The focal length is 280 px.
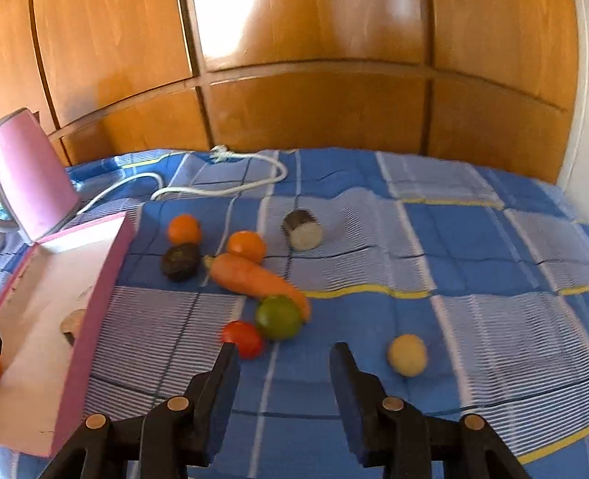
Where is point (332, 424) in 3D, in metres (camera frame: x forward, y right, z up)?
(0.141, 0.024, -0.109)

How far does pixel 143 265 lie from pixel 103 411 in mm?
167

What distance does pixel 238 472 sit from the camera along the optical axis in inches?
4.65

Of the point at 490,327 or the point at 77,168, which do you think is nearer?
the point at 490,327

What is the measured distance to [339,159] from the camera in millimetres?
420

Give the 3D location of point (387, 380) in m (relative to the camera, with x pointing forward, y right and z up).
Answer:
(0.162, 0.062, -0.091)

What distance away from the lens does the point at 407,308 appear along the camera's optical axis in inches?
8.23

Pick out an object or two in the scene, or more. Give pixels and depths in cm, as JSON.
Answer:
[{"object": "lime", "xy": [279, 316], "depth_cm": 18.8}, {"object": "carrot", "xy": [256, 281], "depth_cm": 22.2}, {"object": "small yellow fruit", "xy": [406, 354], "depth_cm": 16.0}, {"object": "tray", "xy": [93, 312], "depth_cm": 19.7}, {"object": "tomato", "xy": [243, 338], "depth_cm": 17.9}]

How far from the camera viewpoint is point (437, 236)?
28.1cm

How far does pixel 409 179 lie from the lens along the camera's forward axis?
37.8 cm

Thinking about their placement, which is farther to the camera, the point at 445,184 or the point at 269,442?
the point at 445,184

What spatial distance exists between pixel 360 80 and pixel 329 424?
46.4 centimetres

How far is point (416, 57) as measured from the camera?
364 millimetres

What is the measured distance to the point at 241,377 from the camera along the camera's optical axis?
172 mm

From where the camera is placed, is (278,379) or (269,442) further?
(278,379)

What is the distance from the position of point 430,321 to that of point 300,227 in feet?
0.465

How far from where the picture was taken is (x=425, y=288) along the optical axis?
0.224m

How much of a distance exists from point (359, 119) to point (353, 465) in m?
0.473
